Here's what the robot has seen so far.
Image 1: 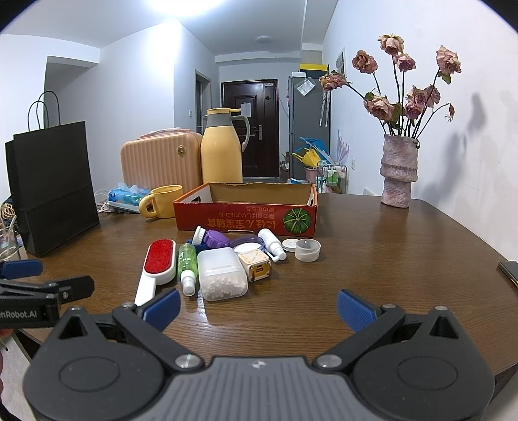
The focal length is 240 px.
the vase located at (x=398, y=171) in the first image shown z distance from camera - 66 cm.
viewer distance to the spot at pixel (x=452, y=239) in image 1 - 48 cm.
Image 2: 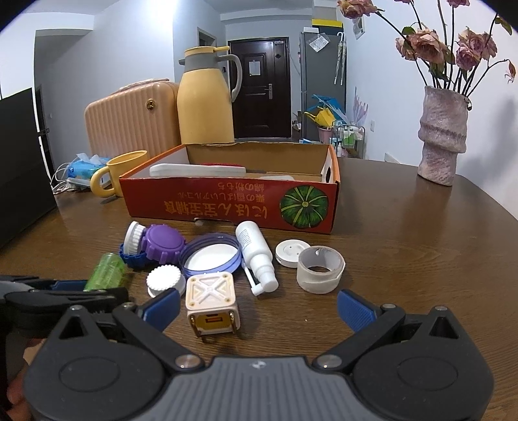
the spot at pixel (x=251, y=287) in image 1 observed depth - 35 cm.
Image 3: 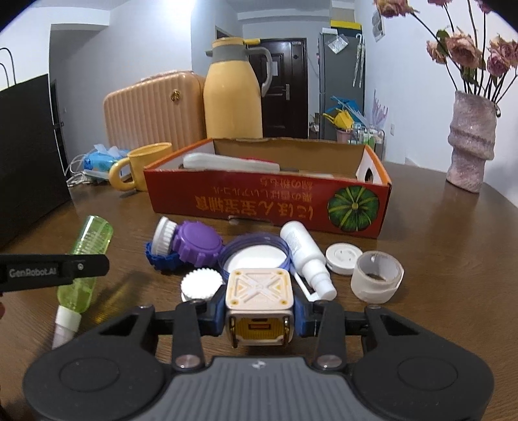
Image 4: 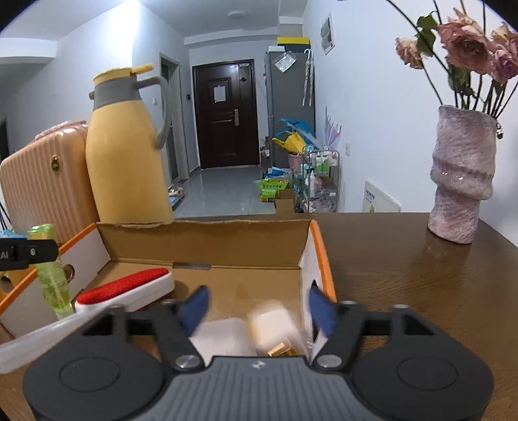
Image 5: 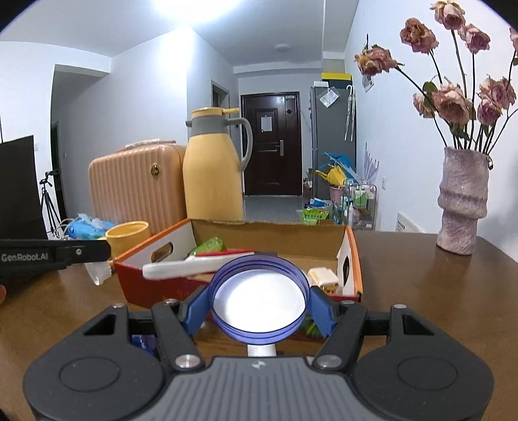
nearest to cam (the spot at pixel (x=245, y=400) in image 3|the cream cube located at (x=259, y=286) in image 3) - The spot at pixel (x=245, y=400) in image 3.
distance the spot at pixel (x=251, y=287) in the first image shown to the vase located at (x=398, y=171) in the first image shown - 62 cm.
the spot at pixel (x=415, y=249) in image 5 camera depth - 47 cm.
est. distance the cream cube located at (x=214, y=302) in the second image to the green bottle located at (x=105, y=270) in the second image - 13 cm.
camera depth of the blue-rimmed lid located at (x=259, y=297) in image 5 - 15 cm.
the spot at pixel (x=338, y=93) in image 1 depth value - 231 cm.
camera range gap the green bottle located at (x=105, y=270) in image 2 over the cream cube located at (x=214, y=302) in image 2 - 3 cm.
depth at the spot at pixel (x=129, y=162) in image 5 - 52 cm.
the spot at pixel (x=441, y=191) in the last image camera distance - 45 cm.
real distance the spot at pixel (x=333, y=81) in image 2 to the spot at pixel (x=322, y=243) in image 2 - 295 cm.
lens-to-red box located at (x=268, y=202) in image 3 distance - 28 cm.
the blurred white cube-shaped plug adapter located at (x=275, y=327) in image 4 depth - 18 cm.
